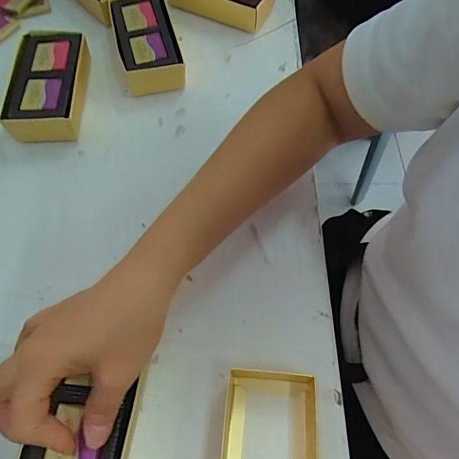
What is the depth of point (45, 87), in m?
0.369
